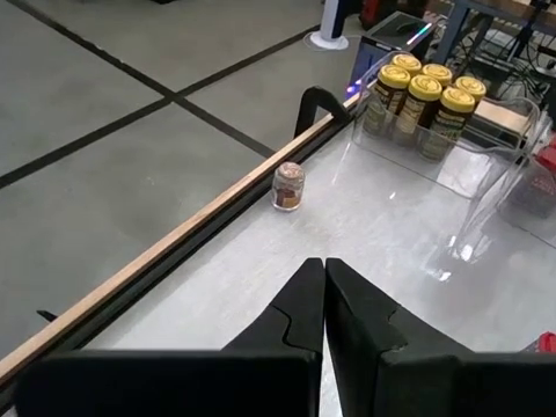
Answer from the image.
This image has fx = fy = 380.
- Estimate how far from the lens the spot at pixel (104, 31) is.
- 2.65 m
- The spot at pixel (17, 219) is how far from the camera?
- 1.51 m
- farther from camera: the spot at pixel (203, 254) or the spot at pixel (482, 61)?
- the spot at pixel (482, 61)
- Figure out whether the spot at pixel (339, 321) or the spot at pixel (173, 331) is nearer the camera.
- the spot at pixel (339, 321)
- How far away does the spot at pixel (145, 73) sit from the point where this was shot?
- 2.35 m
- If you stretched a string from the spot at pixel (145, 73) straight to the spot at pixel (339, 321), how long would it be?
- 2.56 m
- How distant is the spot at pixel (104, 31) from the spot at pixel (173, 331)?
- 2.86 m
